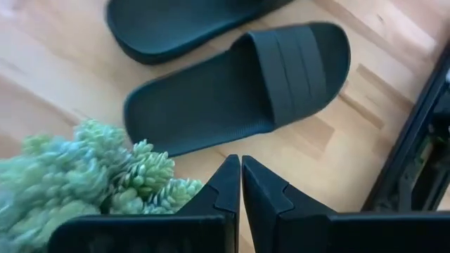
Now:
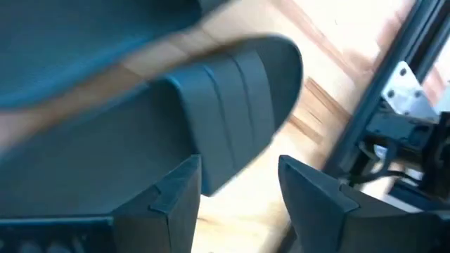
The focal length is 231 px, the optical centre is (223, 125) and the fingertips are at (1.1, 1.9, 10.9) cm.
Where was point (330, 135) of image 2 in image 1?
[392, 121]
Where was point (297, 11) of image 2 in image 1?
[342, 10]
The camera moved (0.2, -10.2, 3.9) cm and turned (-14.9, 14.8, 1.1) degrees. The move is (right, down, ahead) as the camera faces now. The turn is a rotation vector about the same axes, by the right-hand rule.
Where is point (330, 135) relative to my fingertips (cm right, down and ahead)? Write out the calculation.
In image 1: (392, 121)
Lens distortion: small
Corrected for the turn = (392, 121) rotated by (14.9, -14.8, -1.1) degrees = (317, 61)
Shift in y = 61 - 135 = -74 px
Pixels from centre = 61 - 125 = -64 px
Depth = (focal length * move down - pixels from centre * move ahead) / shift = (231 * (-10.2) - (-64) * 3.9) / (-74) = (-2356.2 - (-249.6)) / (-74) = -2106.6 / (-74) = 28.5 cm
Right of the camera = (x - centre x) * depth / focal length = (330 - 223) * 28.5 / 231 = 13.2 cm
Down from the camera = (y - centre y) * depth / focal length = (135 - 125) * 28.5 / 231 = 1.2 cm
From the fingertips = (right, down, depth) - fingertips = (13.2, 1.2, 28.5) - (1.1, 1.9, 10.9) = (12.1, -0.7, 17.6) cm
Between the fingers? no
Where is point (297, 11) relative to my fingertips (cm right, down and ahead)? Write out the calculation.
In image 1: (342, 10)
Lens distortion: small
Corrected for the turn = (342, 10) rotated by (14.9, -14.8, -1.1) degrees = (285, -63)
Shift in y = -63 - 11 = -74 px
Pixels from centre = -63 - 125 = -188 px
Depth = (focal length * move down - pixels from centre * move ahead) / shift = (231 * (-10.2) - (-188) * 3.9) / (-74) = (-2356.2 - (-733.2)) / (-74) = -1623 / (-74) = 21.9 cm
Right of the camera: about 7.1 cm
Down from the camera: about -10.9 cm
From the fingertips = (right, down, depth) - fingertips = (7.1, -10.9, 21.9) - (1.1, 1.9, 10.9) = (6.0, -12.8, 11.0) cm
Between the fingers? no
